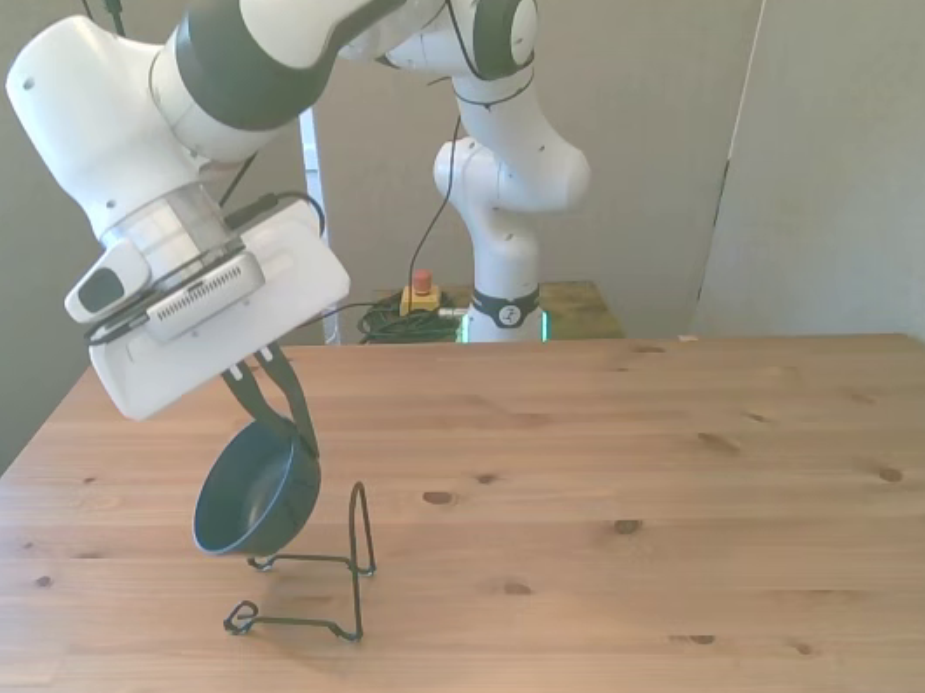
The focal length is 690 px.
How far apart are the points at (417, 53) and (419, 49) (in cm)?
0.6
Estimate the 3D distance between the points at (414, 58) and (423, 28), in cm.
4.8
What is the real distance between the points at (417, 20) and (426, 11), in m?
0.01
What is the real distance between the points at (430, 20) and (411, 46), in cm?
4.5
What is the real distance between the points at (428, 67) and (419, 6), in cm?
13.4
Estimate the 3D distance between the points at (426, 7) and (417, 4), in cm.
1.1
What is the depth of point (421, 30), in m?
0.76
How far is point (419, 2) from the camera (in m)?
0.67
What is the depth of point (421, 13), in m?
0.68
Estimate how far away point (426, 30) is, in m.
0.76
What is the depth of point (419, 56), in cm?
79.1
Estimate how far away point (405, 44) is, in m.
0.79
